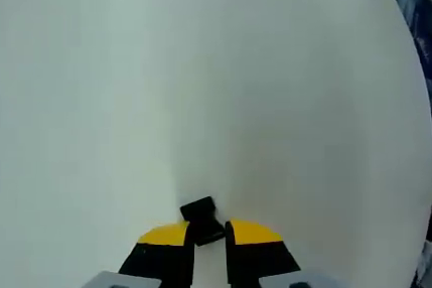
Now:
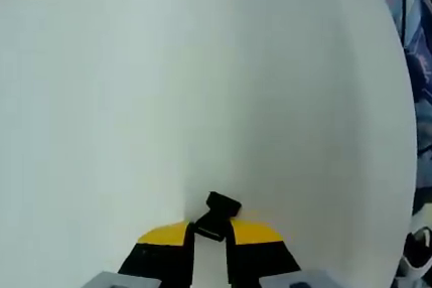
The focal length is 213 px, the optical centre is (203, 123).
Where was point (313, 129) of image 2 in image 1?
[354, 124]
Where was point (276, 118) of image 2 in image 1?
[325, 118]
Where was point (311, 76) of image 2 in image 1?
[347, 76]
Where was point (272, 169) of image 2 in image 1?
[326, 165]
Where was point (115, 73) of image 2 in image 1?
[167, 87]
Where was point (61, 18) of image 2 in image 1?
[86, 30]
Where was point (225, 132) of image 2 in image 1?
[286, 136]
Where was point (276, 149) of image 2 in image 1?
[328, 146]
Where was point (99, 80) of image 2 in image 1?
[149, 95]
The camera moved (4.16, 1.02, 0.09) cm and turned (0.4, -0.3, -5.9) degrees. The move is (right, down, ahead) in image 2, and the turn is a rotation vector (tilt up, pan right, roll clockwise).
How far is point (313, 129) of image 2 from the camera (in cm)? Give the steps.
In image 1: (354, 124)
Lens distortion: too large to triangulate
Estimated depth ≈ 13.6 cm
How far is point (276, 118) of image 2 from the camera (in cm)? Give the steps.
In image 1: (325, 118)
Lens distortion: too large to triangulate
Estimated depth ≈ 13.7 cm
